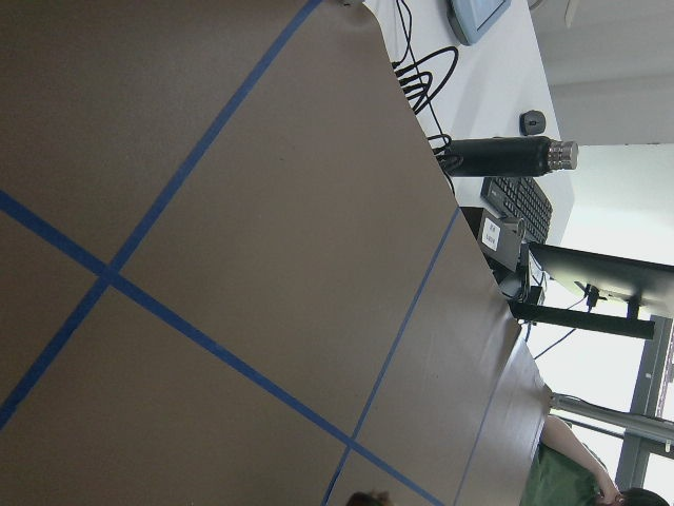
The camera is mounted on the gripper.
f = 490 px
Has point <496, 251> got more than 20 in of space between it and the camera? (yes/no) yes
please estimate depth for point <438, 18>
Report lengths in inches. The depth is 34.2 in.
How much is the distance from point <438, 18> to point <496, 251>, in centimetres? The distance is about 46.1 cm.
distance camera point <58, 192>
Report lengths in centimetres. Looks like 33.2 cm.
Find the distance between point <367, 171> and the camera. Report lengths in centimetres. The camera is 58.9 cm from point <367, 171>.
